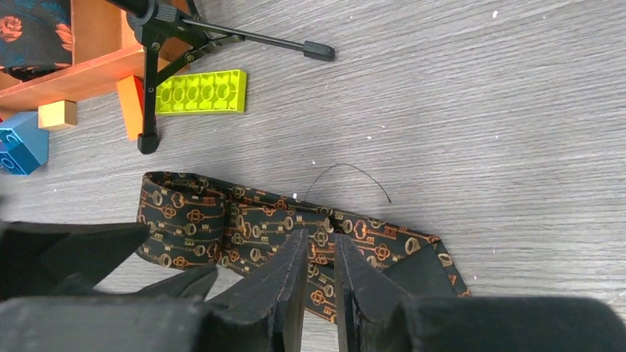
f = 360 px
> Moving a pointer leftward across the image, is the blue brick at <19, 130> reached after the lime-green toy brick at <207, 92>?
yes
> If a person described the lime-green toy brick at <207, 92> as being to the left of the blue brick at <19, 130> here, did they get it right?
no
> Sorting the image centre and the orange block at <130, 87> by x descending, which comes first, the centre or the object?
the centre
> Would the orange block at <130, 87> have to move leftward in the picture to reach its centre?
no
